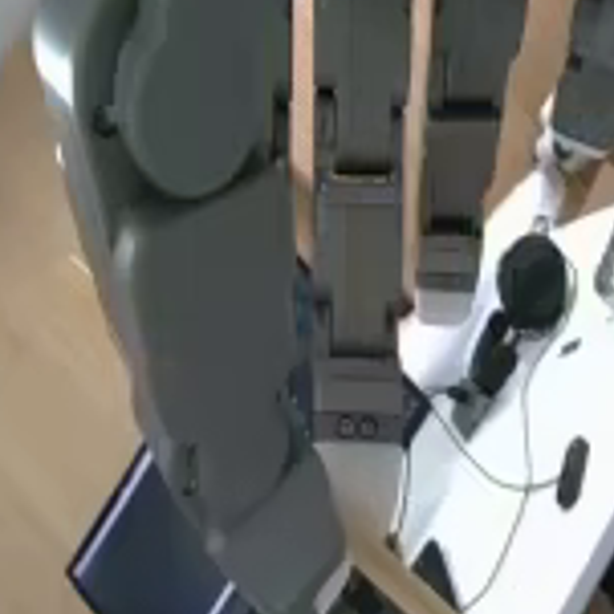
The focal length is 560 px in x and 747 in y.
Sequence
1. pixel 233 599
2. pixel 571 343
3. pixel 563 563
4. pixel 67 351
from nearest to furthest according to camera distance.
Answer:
pixel 563 563 < pixel 571 343 < pixel 233 599 < pixel 67 351

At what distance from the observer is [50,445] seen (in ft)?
8.259

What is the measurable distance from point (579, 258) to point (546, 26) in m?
2.079

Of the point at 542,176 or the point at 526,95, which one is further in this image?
the point at 526,95

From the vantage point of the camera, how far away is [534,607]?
534mm

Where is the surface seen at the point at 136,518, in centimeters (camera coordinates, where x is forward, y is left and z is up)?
(90.2, 27.1, -25.4)

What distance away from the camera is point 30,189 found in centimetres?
256.7

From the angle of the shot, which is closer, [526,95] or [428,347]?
[428,347]

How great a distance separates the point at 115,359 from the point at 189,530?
5.881 ft

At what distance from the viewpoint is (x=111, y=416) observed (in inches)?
99.72

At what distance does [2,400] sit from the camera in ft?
8.268

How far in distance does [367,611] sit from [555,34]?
8.074ft

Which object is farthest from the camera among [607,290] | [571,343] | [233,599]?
[233,599]

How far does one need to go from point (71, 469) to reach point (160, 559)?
1828 mm

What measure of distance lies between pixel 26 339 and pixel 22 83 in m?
0.878

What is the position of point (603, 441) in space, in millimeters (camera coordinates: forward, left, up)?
(576, -316, -108)

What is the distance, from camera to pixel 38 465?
8.237 ft

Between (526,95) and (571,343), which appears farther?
(526,95)

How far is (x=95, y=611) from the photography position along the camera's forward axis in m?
0.906

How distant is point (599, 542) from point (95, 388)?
2369 mm

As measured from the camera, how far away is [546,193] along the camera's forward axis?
3.227 feet

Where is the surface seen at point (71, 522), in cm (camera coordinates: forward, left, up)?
(250.2, 103.4, -71.5)

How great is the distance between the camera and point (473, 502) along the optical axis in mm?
756
